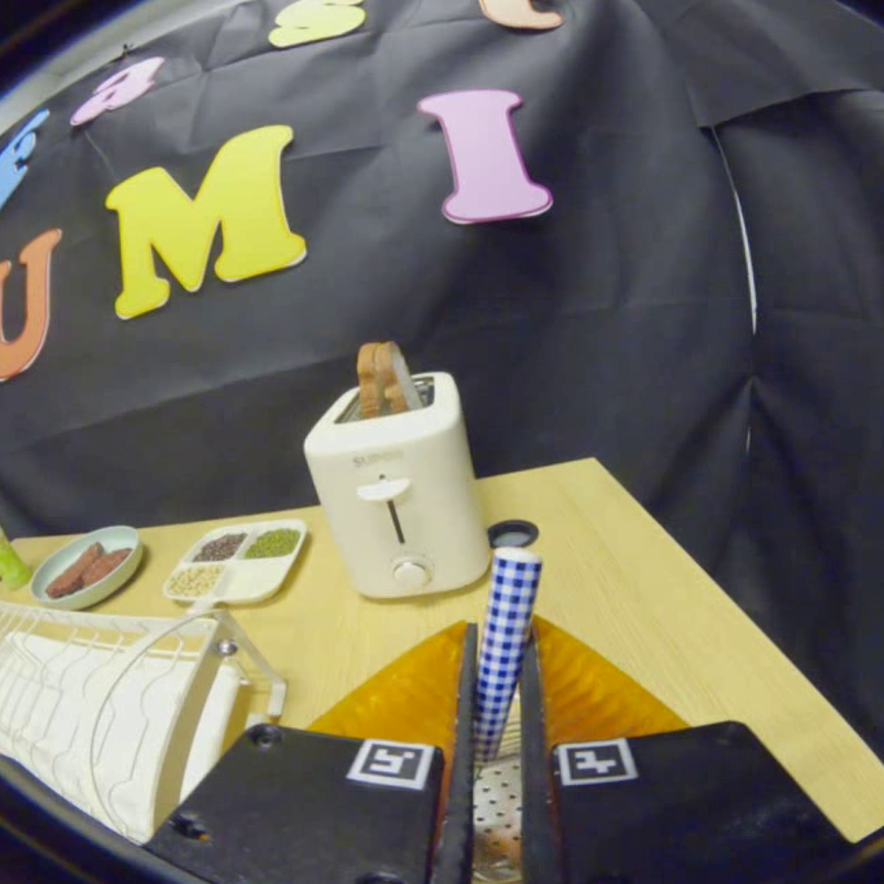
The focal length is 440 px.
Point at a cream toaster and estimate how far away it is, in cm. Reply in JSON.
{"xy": [393, 472], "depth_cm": 30.8}
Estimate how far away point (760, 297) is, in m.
0.644
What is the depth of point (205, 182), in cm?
44.3
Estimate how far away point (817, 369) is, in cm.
56.1
